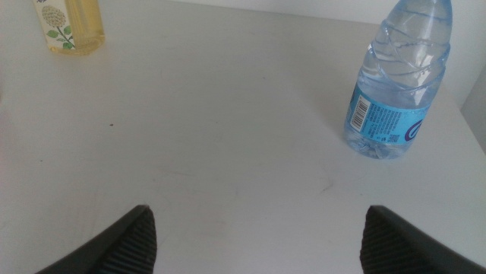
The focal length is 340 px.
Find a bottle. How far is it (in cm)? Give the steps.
Position in the image: (402, 71)
Endpoints: (364, 61), (437, 89)
Apparent size = √((437 - 364)² + (89 - 61)²) = 78 px
Physical size ≈ 6.1 cm
Depth = focal length · physical size / apparent size = 340 · 6.1 / 78 = 26.6 cm
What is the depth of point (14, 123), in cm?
32.0
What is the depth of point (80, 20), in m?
0.410
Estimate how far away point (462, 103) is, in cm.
64.1
